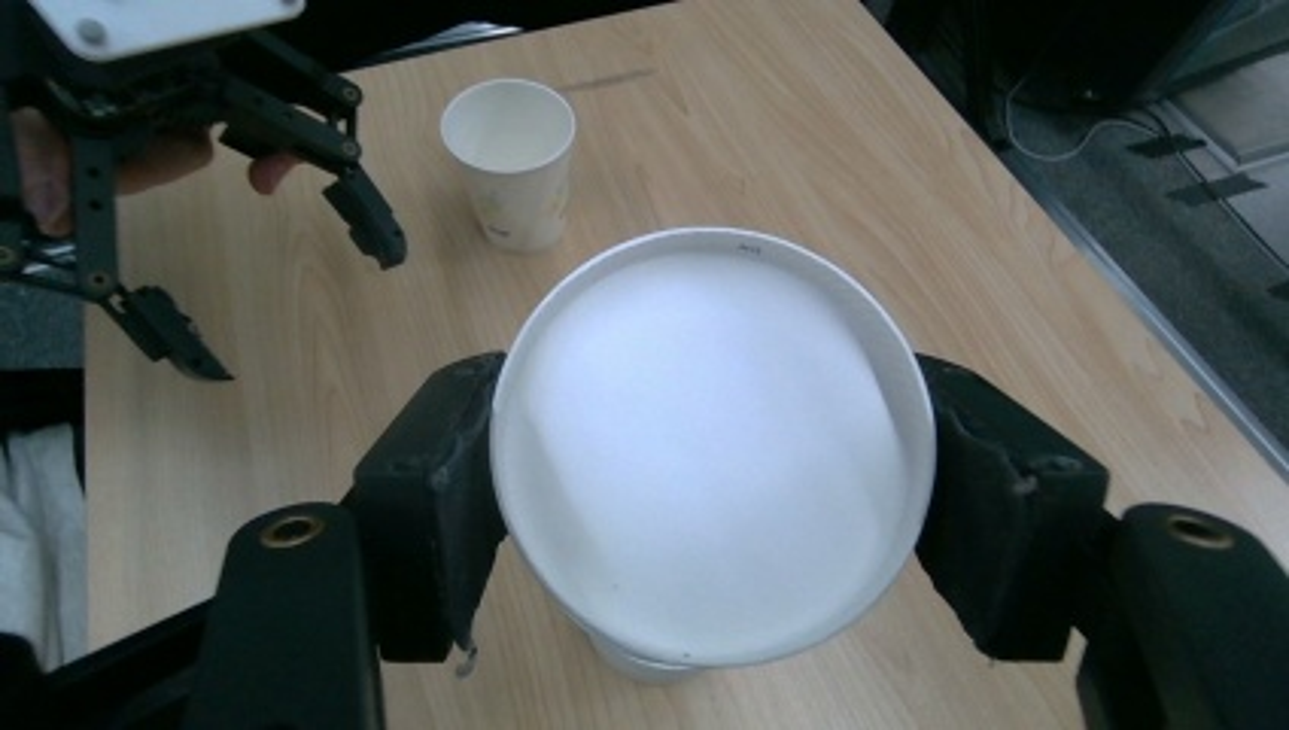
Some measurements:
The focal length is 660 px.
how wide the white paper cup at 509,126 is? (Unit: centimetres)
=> 5.5 centimetres
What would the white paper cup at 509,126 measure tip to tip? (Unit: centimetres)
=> 9.5 centimetres
